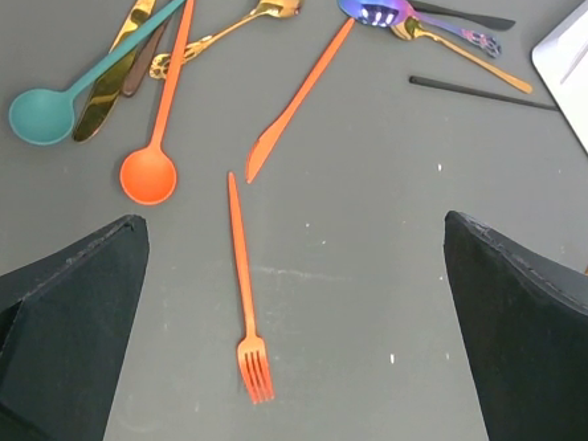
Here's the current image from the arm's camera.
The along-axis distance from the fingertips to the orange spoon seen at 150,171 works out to 0.164 meters.
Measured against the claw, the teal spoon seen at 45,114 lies left.
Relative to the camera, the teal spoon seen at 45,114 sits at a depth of 0.368 meters.
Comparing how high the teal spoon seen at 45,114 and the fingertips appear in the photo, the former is higher.
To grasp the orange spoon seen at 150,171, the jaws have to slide left.
